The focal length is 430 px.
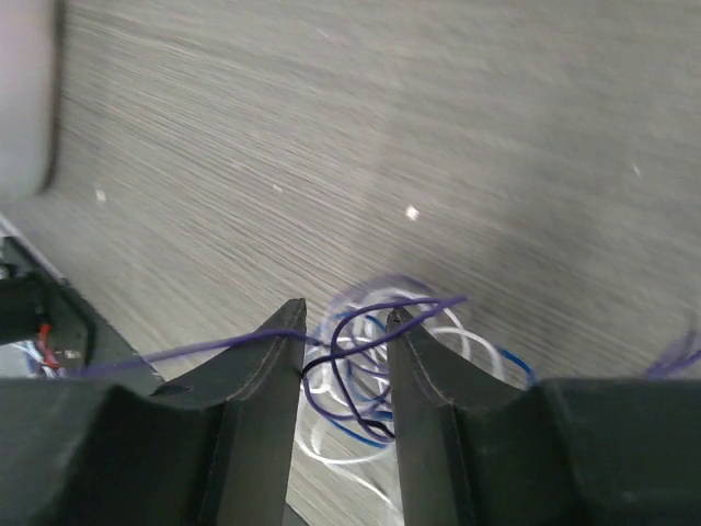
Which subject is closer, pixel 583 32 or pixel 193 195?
pixel 583 32

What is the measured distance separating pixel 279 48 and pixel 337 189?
8.0 cm

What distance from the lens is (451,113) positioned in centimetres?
16.9

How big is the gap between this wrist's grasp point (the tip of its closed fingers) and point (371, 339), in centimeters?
5.3

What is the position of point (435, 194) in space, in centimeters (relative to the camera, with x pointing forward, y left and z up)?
(17.7, -3.4, 2.8)

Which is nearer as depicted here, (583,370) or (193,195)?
(583,370)

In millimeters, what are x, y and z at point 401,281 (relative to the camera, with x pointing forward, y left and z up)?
(191, -22, -8)

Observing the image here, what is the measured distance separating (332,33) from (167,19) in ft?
0.448

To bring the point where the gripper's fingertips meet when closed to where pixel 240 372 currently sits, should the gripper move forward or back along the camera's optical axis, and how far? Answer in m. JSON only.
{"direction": "back", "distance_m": 0.063}

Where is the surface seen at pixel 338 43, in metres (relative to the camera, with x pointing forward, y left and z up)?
(0.195, 0.006, 0.100)

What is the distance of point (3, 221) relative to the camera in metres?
0.474

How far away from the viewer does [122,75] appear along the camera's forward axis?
304 mm

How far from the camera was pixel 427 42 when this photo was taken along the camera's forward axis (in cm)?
17.1

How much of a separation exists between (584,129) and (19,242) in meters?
0.532

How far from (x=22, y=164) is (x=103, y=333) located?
157mm

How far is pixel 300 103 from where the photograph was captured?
0.212 m

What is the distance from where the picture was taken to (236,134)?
0.242m

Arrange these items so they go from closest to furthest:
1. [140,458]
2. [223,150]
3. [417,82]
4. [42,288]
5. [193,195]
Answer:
[140,458], [417,82], [223,150], [193,195], [42,288]

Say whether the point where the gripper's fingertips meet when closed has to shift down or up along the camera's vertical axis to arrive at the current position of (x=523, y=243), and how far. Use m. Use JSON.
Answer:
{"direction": "up", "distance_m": 0.025}

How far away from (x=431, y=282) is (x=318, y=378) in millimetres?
84

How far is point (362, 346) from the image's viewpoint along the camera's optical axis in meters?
0.192

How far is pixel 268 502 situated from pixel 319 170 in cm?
15.3

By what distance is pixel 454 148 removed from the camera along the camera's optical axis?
170 millimetres

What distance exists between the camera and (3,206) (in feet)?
1.541

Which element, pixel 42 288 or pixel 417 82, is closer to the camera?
pixel 417 82

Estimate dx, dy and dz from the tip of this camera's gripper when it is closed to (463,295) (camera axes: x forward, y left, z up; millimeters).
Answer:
(25, -48, 5)

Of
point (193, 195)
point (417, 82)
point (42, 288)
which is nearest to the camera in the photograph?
point (417, 82)
